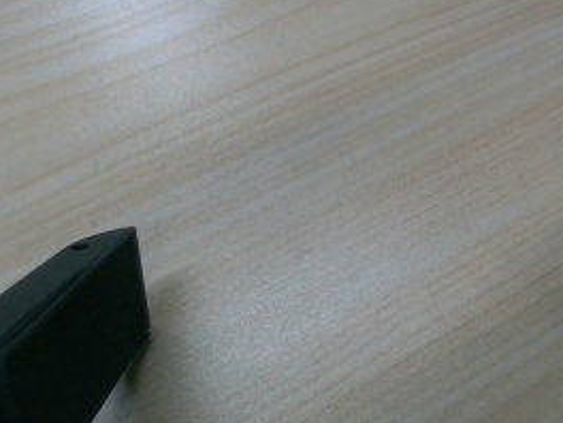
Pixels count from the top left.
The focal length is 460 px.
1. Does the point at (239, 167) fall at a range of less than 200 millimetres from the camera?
Yep
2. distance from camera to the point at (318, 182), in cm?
11.5 centimetres
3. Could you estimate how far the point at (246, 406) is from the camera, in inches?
3.7 inches
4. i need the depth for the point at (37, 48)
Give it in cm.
14.4 centimetres
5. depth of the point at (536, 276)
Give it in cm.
9.8 centimetres
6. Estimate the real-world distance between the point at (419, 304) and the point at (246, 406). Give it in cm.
4.2 centimetres
